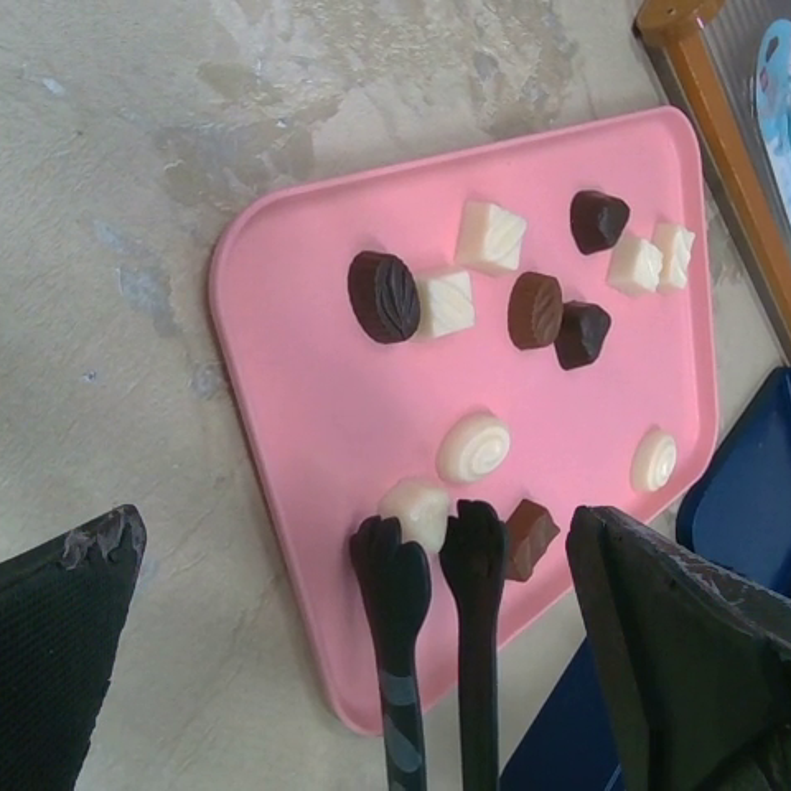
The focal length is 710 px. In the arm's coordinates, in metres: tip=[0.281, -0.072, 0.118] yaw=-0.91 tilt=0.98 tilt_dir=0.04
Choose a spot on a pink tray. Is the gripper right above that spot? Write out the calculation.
Pink tray: pixel (351, 402)
Where the gripper would land: (162, 456)
Error right in the picture: about 0.073 m
Error up in the picture: about 0.013 m
Picture right, in the arm's axes = (cos(yaw), sin(yaw)) = (cos(-0.91), sin(-0.91)) = (0.614, -0.790)
Picture up, in the arm's axes = (-sin(yaw), cos(yaw)) = (0.790, 0.614)
Move = error right * picture right + error up * picture up = 0.073 * (0.614, -0.790) + 0.013 * (0.790, 0.614) = (0.055, -0.050) m
Target = tip + move = (0.281, -0.072) + (0.055, -0.050) = (0.336, -0.122) m
Distance to move = sqrt(0.055^2 + (-0.050)^2) = 0.074 m
Lined up (within 0.02 m)? 0.074 >= 0.02, so no
